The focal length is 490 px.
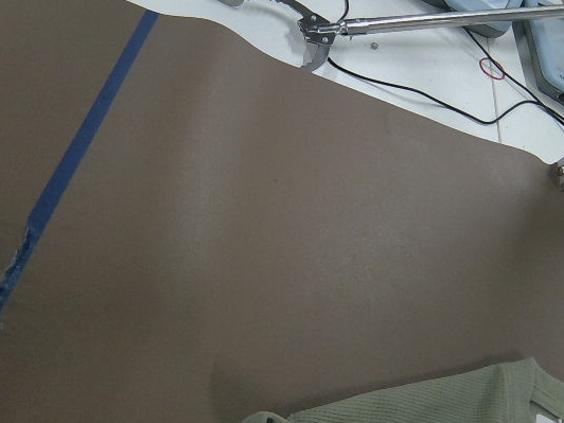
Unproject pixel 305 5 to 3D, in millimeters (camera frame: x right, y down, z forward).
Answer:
(30, -261, 619)

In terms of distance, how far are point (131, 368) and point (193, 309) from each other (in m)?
0.043

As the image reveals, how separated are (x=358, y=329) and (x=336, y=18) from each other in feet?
1.516

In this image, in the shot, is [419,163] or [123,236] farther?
[419,163]

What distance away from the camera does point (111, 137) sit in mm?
308

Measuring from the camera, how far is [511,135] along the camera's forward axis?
621 mm

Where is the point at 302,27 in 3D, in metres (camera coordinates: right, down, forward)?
(0.024, -0.212, 0.560)

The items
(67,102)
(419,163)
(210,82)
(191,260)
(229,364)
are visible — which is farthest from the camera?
(419,163)

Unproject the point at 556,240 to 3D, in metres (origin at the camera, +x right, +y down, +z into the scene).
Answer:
(0.221, 0.023, 0.389)

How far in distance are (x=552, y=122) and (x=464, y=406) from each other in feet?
1.709

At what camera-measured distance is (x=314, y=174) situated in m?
0.344

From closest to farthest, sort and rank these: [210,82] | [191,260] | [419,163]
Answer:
[191,260], [210,82], [419,163]

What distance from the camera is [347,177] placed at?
1.154ft

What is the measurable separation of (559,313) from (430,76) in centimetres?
37.4

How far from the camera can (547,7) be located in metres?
0.689

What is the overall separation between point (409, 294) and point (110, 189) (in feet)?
0.642

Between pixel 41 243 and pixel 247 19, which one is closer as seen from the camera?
pixel 41 243

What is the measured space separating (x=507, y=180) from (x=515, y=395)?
179mm

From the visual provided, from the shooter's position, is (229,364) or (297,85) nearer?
(229,364)

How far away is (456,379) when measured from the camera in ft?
0.970

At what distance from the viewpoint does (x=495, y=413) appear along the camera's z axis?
29.3cm

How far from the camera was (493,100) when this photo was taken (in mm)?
648

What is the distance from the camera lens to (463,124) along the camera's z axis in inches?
23.68
